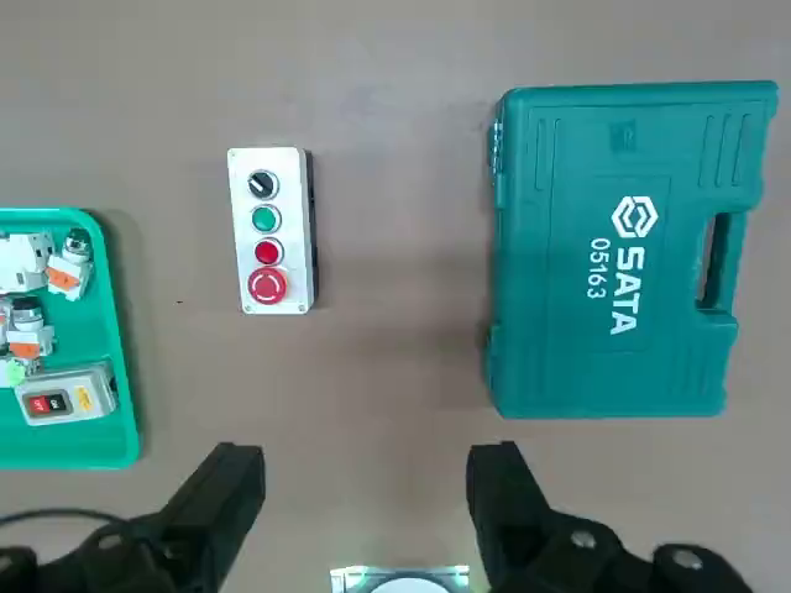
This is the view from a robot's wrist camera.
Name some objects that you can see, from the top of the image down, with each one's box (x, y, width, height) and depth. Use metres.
green plastic tool case: [486, 82, 291, 336]; 0.467 m
green plastic tray: [0, 208, 140, 261]; 0.588 m
white orange electrical switch: [47, 229, 46, 72]; 0.542 m
white orange electrical switch: [6, 296, 48, 65]; 0.566 m

